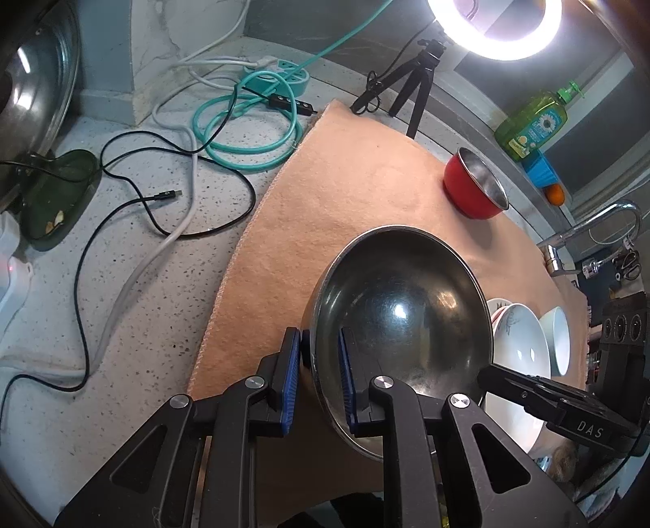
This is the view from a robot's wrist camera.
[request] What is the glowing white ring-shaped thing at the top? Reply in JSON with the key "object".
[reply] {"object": "ring light"}
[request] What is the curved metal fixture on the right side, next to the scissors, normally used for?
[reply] It is a faucet, normally used for running water into a sink.
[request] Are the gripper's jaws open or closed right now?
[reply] They are open.
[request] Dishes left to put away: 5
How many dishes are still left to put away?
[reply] There are 5 dishes left to put away.
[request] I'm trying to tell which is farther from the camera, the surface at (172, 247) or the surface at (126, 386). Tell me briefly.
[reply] That would be the surface at (172, 247).
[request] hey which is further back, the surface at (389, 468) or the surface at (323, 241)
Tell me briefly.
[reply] The surface at (323, 241).
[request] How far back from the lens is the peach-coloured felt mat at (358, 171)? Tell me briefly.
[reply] Estimated at 10 in.
